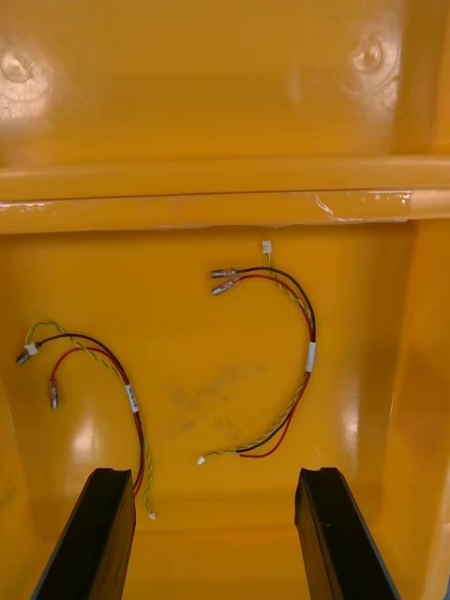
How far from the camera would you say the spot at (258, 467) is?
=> Maybe 30.6 cm.
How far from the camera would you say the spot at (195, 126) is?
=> Maybe 22.7 cm.
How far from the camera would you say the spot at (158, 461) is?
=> Maybe 30.1 cm.
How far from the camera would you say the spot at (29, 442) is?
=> Maybe 29.1 cm.
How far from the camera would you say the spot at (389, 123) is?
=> Maybe 23.1 cm.
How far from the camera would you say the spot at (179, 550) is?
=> Maybe 31.0 cm.
